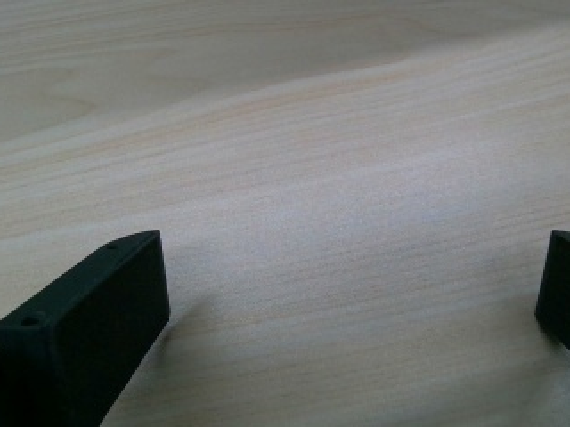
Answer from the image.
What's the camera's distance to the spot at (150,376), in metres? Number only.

0.118

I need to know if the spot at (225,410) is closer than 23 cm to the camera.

Yes.

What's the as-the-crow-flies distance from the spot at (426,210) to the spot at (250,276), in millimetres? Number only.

72

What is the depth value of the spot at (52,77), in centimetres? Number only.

20.8

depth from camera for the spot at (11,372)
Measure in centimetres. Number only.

6.6

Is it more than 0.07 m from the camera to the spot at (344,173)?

Yes.

